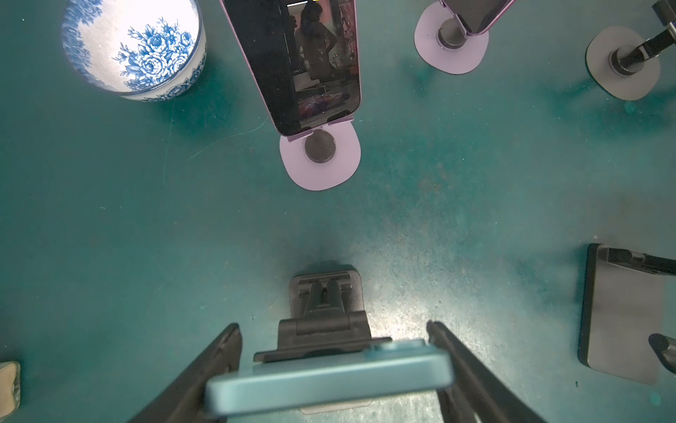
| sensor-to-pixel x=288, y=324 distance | 12.8 centimetres |
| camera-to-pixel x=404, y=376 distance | 6.3 centimetres |
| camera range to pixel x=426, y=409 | 22.3 centimetres |
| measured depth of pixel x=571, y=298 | 23.9 centimetres |
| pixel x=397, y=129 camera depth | 25.6 centimetres |
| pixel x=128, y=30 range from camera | 23.6 centimetres |
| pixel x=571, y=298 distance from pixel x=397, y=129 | 23.9 centimetres |
